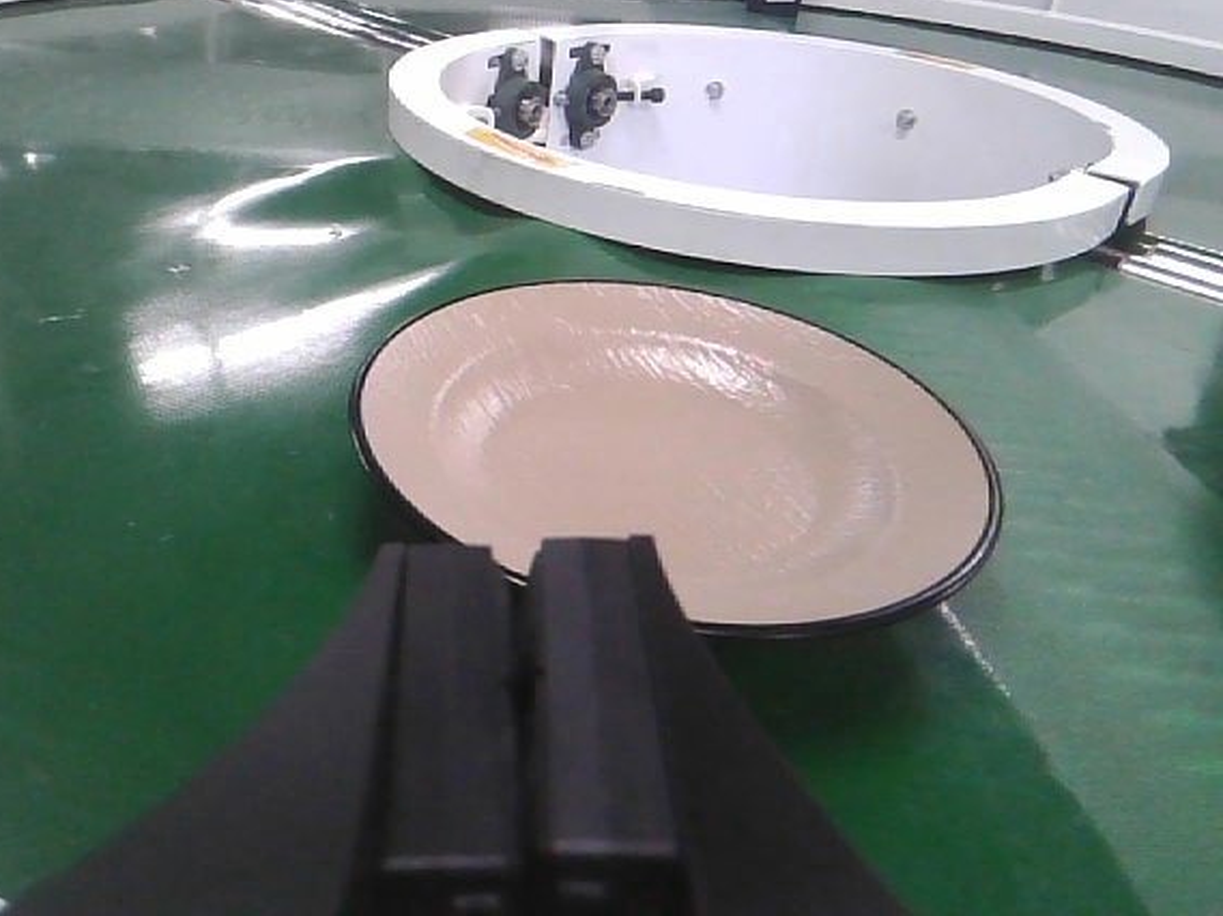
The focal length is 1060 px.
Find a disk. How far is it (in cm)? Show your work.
Position in the image: (678, 446)
Edges: (371, 363), (994, 543)
Span in pixels = √((994 − 371)² + (543 − 363)²) = 648 px
True span ≈ 22.4 cm
Depth = focal length × true span / span in pixels = 1060 × 22.4 / 648 = 36.6 cm
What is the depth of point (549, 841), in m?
0.076
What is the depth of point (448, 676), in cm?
9.4
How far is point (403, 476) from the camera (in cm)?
35.1
